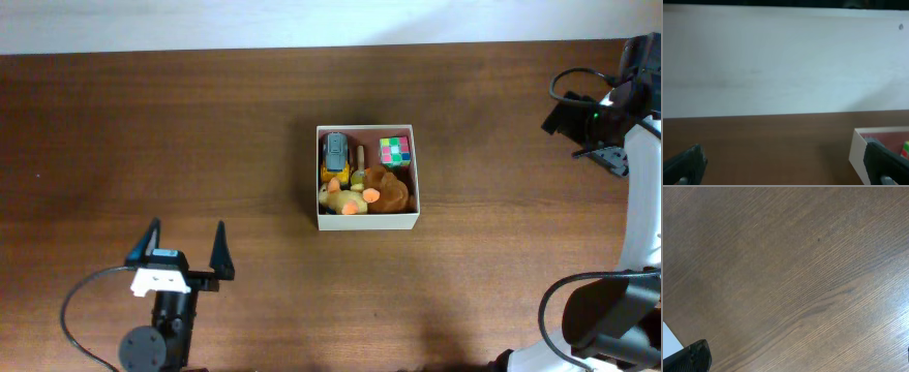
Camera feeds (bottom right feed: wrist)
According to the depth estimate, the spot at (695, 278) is 338 mm from the camera.
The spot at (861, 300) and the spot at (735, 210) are 240 mm apart.
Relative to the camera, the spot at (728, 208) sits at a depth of 318 mm.
